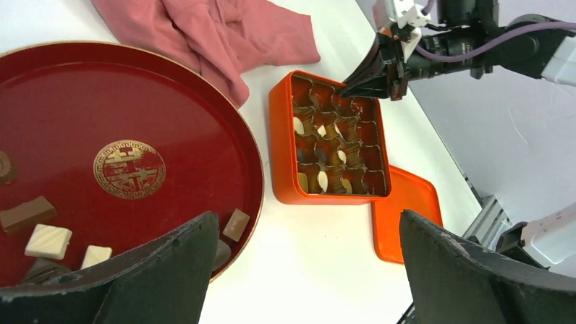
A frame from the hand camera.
1. The orange tin @ [328, 155]: still ahead of the fingertips after they advance 200 millimetres in the direction they face? Answer yes or no.
yes
2. How far does the hand have to reach forward to get level with the round dark-red plate @ [129, 144]?
approx. 170 millimetres
3. quick check: the round dark-red plate @ [129, 144] left or right of the tool tip
left
4. Would the gripper have to move left or right to meet the orange tin @ [328, 155]?
right
